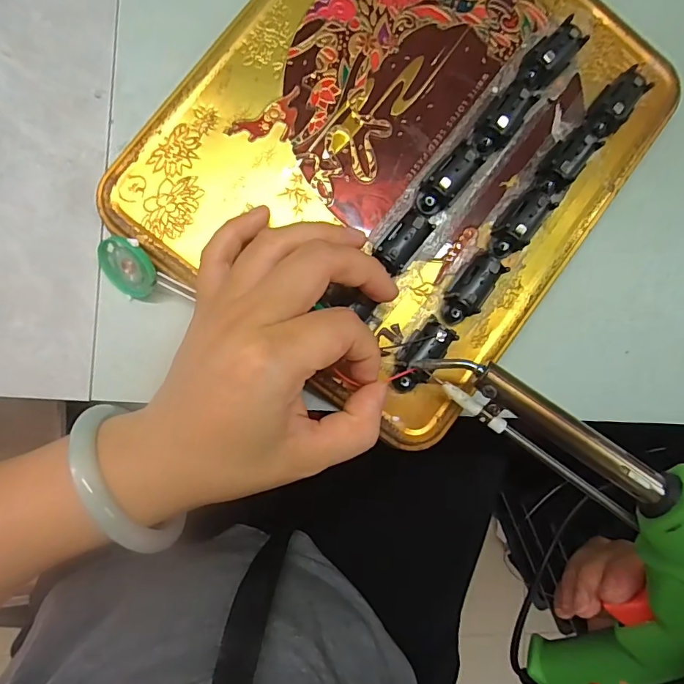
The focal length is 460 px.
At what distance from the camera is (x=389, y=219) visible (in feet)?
0.704

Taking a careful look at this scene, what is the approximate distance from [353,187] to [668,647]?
0.788 ft

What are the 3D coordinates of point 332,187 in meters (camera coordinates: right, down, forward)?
(-0.005, -0.072, 0.213)

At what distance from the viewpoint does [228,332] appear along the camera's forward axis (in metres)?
0.161

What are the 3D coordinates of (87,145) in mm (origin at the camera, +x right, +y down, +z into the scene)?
(-118, -91, 213)

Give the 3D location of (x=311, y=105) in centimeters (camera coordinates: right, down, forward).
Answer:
(-1.4, -10.9, 21.2)

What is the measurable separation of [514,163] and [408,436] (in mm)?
141

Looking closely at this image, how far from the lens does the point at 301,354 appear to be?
0.516ft

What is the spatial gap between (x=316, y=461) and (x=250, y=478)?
2.6 centimetres

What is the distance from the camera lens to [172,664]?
281 millimetres

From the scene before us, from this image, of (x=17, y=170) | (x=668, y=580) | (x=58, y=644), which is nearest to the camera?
(x=668, y=580)

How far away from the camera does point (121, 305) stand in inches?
8.48

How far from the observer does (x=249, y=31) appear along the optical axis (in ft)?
0.690

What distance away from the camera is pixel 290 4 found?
0.212m

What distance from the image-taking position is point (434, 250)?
0.218 m

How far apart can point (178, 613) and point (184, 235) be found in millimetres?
253

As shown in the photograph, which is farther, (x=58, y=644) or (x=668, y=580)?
(x=58, y=644)

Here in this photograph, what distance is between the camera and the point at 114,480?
0.177 m

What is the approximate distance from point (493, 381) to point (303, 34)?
7.03 inches

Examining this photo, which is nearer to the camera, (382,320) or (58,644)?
(382,320)

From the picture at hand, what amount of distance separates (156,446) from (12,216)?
131 mm

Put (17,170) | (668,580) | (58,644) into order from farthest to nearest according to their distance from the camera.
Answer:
(58,644)
(17,170)
(668,580)
